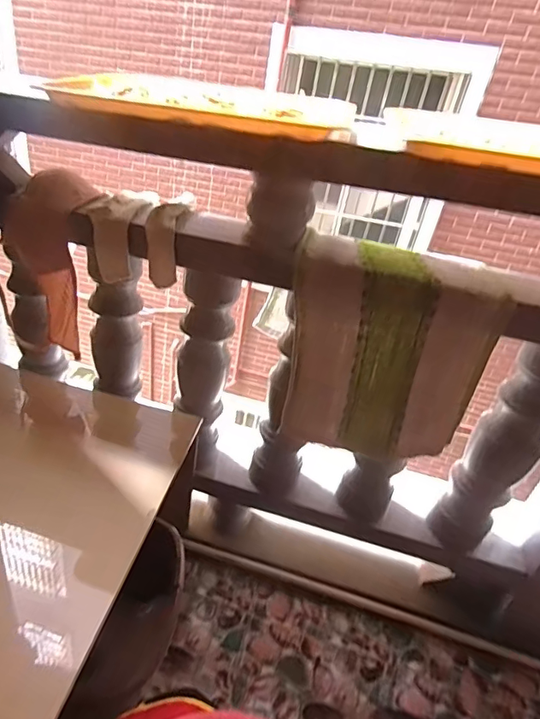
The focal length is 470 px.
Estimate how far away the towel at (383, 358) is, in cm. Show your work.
Edge pixels: (290, 291), (503, 334)
Actual size ≈ 36.6 cm
Size in pixels = √((503 - 290)² + (334 - 291)²) = 217 px
Distance = focal length × actual size / size in pixels = 470 × 36.6 / 217 = 79.3 cm
